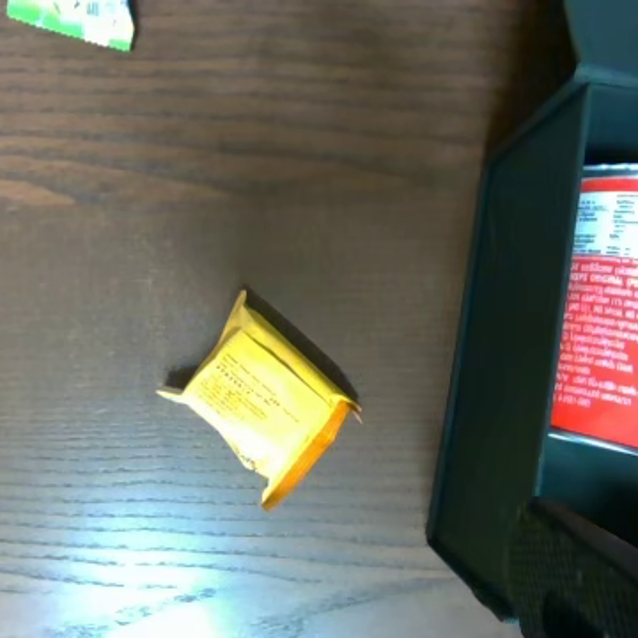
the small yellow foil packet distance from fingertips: 5.7 inches
